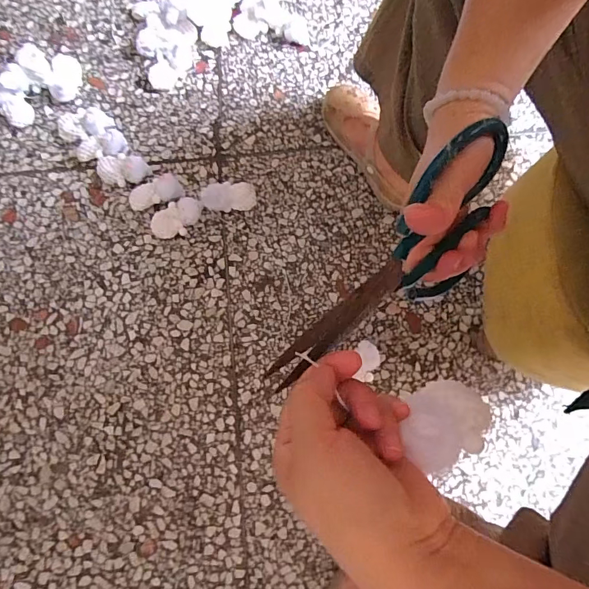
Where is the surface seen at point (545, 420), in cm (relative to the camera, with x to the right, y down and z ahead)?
(37.3, 18.8, 61.5)

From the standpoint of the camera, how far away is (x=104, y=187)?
2.252ft

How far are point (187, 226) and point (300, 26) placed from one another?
1.453 feet

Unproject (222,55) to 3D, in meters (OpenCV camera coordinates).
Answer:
(-0.131, -0.438, 0.759)

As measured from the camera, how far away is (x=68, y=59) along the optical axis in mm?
739

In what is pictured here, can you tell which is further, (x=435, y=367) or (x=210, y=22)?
(x=210, y=22)

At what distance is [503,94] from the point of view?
10.04 inches

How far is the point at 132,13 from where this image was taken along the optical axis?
765 mm

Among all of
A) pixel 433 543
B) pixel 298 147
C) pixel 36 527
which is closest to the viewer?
pixel 433 543

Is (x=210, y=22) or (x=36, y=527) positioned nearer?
(x=36, y=527)

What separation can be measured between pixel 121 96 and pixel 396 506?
31.13 inches

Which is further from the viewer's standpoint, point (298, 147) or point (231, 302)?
point (298, 147)

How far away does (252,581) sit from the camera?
1.834 ft

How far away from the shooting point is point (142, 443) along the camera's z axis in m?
0.597

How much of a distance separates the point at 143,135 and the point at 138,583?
2.240 feet

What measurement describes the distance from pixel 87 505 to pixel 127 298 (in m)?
0.298

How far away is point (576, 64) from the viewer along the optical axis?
319 millimetres

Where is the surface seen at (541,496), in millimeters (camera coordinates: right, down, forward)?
(354, 290, 594)

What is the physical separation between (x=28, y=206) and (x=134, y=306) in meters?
0.254

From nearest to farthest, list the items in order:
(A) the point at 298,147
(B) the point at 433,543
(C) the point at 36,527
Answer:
(B) the point at 433,543 → (C) the point at 36,527 → (A) the point at 298,147

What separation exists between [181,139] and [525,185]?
53.7cm

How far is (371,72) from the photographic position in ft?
1.973

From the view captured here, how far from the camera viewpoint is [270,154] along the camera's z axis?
712 millimetres
